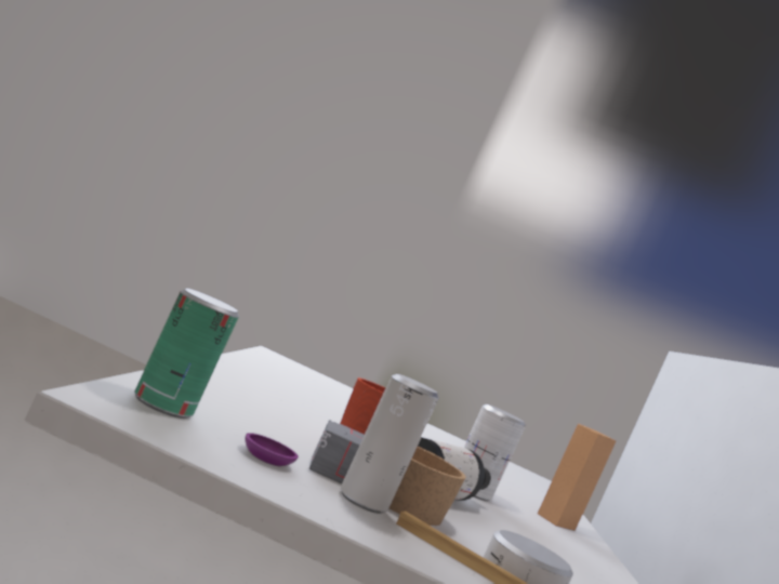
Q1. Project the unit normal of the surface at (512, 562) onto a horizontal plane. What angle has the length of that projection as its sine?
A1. about 90°

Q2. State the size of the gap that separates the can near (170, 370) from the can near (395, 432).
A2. about 17.1 cm

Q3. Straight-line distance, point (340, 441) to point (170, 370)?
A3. about 19.2 cm

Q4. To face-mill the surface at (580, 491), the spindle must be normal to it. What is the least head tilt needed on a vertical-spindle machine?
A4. about 90°

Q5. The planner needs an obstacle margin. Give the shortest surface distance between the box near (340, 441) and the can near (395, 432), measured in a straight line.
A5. about 1.1 cm

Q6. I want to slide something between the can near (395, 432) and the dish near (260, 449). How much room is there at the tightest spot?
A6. about 5.2 cm

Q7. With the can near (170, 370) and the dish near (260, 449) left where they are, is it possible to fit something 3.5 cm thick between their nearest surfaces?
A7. yes

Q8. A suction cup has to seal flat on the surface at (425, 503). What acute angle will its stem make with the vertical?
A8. about 86°

